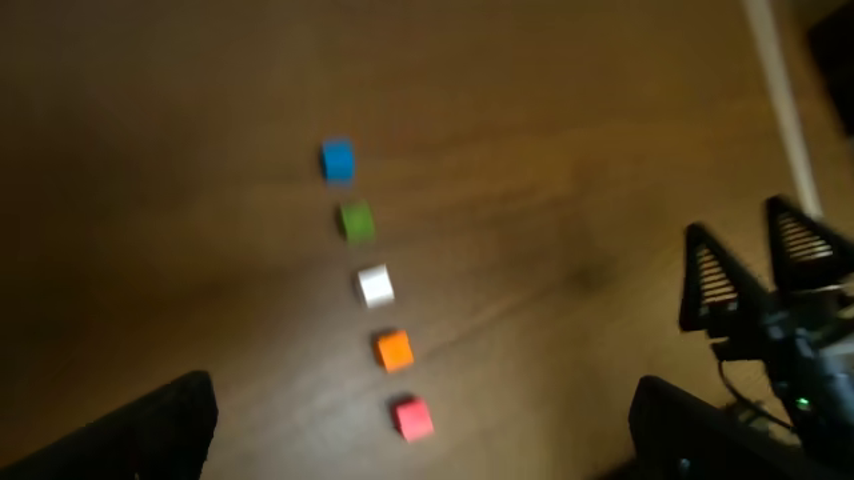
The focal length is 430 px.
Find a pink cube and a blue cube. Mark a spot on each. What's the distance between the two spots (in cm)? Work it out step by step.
Pink cube: pixel (414, 422), depth ≈ 37.5 cm
Blue cube: pixel (339, 162), depth ≈ 40.6 cm
Difference across the image ≈ 24.2 cm
Depth difference = 40.6 - 37.5 = 3.1 cm
Straight-line distance = sqrt(difference across the image^2 + depth difference^2) = sqrt(24.2^2 + 3.1^2) = 24.4 cm
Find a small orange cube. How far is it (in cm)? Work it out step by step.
Pixel: (392, 344)
Edges: (389, 333), (400, 369)
Size in the image = sqrt((400 - 389)^2 + (369 - 333)^2) = 38 px
True size ≈ 3.3 cm
Depth = focal length * true size / size in the image = 430 * 3.3 / 38 = 37.3 cm
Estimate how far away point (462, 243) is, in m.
0.455
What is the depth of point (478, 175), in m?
0.482
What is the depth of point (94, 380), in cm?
32.8
